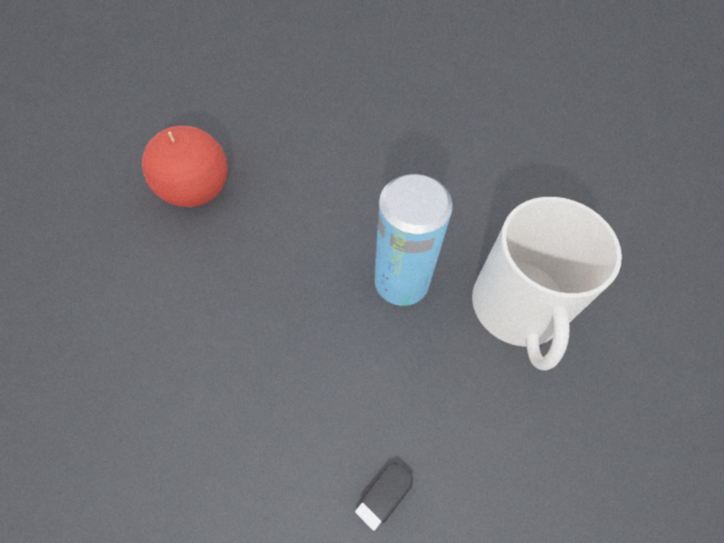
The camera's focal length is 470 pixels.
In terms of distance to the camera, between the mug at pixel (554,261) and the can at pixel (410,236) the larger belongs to the mug.
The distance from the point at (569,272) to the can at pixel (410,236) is 18 centimeters.
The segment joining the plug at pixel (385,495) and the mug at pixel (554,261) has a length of 26 centimeters.
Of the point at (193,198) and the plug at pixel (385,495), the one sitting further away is the point at (193,198).
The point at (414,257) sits 36 centimeters from the camera.
